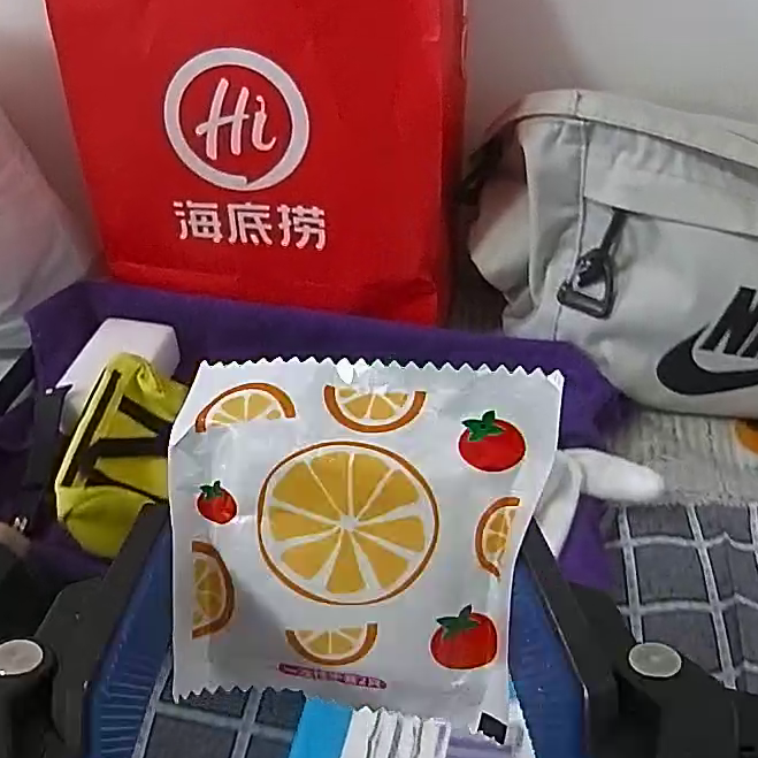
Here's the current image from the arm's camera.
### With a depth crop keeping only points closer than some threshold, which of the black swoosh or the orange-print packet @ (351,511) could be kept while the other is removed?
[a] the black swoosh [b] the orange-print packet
[b]

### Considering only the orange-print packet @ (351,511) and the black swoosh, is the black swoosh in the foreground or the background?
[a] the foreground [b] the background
[b]

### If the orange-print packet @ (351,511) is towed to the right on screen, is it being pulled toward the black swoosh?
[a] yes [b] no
[a]

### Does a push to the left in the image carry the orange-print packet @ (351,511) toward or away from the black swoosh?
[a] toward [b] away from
[b]

